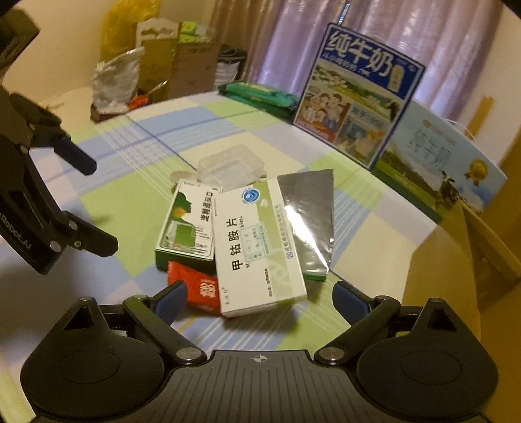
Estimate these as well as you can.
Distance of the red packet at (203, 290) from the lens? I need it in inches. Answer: 8.1 inches
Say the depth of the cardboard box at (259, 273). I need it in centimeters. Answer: 19.6 centimeters
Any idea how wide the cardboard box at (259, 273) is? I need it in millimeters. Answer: 69 millimeters
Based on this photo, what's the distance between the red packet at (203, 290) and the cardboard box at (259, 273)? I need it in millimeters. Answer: 52 millimeters
